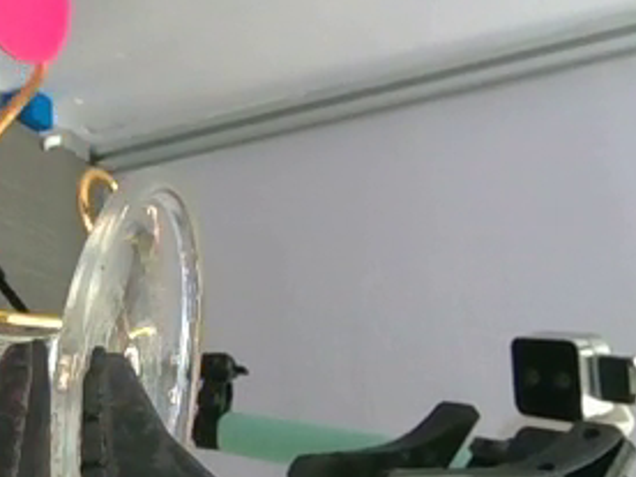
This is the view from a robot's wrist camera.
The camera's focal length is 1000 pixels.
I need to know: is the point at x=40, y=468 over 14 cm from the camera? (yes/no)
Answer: no
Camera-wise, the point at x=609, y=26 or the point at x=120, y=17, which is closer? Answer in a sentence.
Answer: The point at x=120, y=17 is closer to the camera.
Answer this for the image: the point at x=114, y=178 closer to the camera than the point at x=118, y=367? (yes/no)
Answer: no
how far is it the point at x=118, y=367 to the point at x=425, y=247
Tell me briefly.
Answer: Straight line: 88.7 cm.
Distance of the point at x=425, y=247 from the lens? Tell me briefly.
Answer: Depth: 100.4 cm.
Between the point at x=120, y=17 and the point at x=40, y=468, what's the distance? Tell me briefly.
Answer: 79.3 cm
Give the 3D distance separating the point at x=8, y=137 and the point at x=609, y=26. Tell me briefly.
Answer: Best guess: 55.6 cm.
